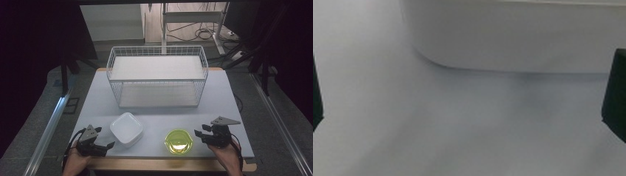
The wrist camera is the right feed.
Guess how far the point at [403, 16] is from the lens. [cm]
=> 12.9 centimeters
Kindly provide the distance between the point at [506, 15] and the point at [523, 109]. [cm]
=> 4.9 centimeters
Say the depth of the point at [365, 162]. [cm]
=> 12.6 centimeters
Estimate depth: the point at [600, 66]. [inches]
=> 5.6 inches
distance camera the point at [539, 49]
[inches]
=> 5.1 inches
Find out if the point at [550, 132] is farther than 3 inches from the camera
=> Yes
